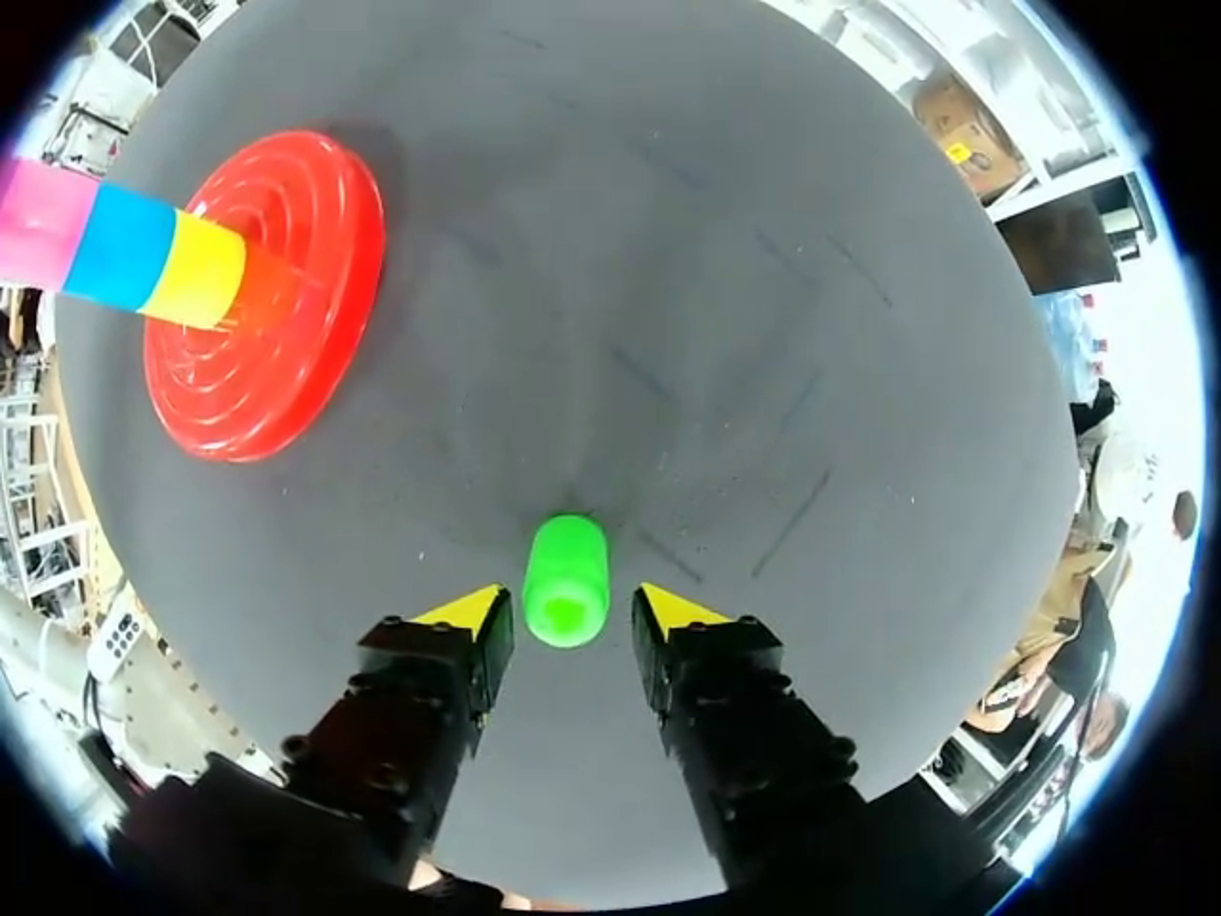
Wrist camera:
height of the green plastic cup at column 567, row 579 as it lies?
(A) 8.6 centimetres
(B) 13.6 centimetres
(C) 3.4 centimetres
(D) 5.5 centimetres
(D) 5.5 centimetres
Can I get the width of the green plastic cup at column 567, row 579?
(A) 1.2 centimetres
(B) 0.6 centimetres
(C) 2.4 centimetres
(C) 2.4 centimetres
